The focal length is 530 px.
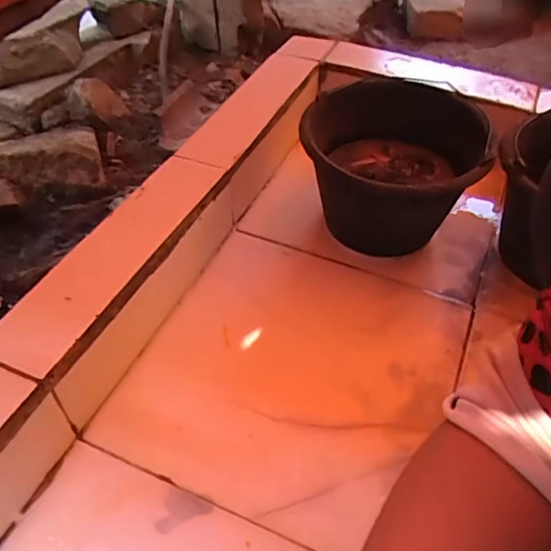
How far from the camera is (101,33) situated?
1.322 meters

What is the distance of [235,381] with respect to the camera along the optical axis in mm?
659

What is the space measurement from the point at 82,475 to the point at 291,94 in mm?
672

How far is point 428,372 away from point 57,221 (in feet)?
2.278

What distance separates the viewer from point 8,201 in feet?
3.015

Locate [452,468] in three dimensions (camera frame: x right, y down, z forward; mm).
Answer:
(91, 99, 272)

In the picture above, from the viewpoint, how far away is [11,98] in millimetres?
1107

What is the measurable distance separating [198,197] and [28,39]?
623mm

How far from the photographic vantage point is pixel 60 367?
0.550m

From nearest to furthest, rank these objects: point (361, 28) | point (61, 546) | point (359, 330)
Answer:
point (61, 546), point (359, 330), point (361, 28)

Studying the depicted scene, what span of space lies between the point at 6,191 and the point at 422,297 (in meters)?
0.723

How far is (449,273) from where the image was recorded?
778 millimetres

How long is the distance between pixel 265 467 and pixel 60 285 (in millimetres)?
309

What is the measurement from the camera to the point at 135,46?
1.256 m

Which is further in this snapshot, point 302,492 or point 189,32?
point 189,32

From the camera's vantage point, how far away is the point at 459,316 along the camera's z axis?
2.393 feet

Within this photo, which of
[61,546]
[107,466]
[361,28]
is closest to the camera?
[61,546]

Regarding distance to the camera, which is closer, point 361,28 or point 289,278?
point 289,278

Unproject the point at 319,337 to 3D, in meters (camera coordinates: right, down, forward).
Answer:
(0.058, 0.083, 0.704)

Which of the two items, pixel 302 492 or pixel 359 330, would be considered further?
pixel 359 330

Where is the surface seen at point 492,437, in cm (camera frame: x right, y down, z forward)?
(11.2, 8.4, 27.5)

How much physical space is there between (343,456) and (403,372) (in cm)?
13.5

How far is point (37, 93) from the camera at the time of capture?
3.646 feet
